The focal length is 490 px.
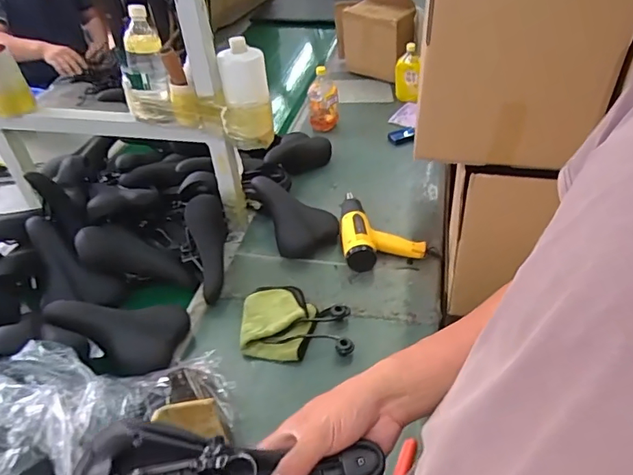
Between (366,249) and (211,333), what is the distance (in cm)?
37.2

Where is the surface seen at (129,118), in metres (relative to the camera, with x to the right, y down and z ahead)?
(-0.406, -0.262, 1.133)

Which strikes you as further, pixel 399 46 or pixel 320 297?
pixel 399 46

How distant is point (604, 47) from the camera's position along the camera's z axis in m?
0.689

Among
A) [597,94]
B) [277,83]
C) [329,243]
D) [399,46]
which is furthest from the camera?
[277,83]

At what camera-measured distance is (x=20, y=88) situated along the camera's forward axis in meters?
1.120

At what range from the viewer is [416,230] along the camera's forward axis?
4.071 ft

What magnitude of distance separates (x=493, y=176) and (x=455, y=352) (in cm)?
43.9

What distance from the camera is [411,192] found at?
1335 millimetres

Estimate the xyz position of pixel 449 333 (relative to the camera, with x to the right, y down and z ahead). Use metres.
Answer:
(0.133, 0.096, 0.476)

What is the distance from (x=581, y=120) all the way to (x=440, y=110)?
23.0 cm

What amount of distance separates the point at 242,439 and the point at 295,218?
56.0 centimetres

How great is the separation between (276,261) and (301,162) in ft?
1.198

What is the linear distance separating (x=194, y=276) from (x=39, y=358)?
1.274ft

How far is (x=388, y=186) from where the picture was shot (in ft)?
4.497

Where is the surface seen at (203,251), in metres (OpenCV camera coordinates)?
(-0.245, 0.032, 1.123)

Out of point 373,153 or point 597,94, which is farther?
point 373,153

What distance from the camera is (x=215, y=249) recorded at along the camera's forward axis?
114.2cm

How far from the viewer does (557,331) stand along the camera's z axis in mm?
242

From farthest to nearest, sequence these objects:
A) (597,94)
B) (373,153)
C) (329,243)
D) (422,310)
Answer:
(373,153), (329,243), (422,310), (597,94)

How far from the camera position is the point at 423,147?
32.48 inches

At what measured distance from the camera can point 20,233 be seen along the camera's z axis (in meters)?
1.149

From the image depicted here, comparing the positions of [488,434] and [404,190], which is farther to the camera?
[404,190]
